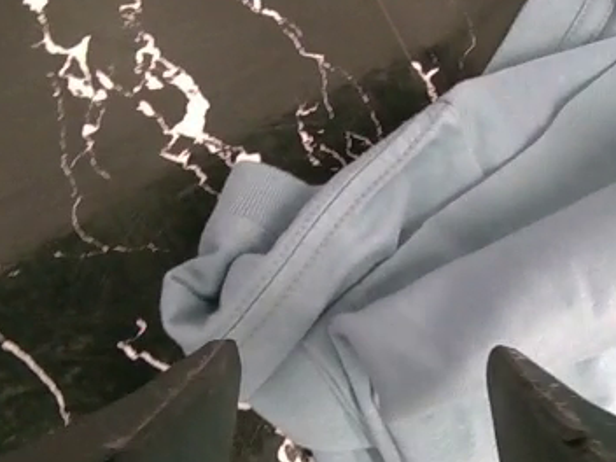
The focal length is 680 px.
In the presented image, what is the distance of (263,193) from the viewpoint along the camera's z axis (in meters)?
0.198

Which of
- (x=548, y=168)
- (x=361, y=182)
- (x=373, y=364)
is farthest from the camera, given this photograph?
(x=548, y=168)

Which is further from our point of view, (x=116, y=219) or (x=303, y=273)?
(x=116, y=219)

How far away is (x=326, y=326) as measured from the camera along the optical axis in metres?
0.192

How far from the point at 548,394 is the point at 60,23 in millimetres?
180

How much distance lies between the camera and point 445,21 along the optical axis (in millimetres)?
243

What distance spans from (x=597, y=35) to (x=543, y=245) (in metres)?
0.110

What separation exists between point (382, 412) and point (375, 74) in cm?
11.6

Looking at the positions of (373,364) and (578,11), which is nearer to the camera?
(373,364)

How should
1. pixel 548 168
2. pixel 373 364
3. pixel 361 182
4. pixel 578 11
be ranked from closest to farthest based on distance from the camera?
1. pixel 373 364
2. pixel 361 182
3. pixel 548 168
4. pixel 578 11

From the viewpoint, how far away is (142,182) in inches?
8.51

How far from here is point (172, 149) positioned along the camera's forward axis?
0.719 ft

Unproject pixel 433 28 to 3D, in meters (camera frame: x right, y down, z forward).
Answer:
(0.044, -0.071, 0.241)

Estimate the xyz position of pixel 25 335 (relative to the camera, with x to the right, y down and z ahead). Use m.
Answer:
(-0.082, 0.031, 0.205)

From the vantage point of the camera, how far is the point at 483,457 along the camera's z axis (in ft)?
0.611

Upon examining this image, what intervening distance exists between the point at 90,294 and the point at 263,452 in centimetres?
7.2

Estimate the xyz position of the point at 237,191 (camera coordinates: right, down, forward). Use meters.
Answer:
(-0.020, -0.011, 0.200)

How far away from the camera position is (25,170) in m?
0.210

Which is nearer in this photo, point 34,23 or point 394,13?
point 34,23

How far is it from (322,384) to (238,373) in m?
0.038

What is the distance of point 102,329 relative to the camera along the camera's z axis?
20.9 cm

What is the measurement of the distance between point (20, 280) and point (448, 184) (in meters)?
0.132

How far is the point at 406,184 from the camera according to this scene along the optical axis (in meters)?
0.207
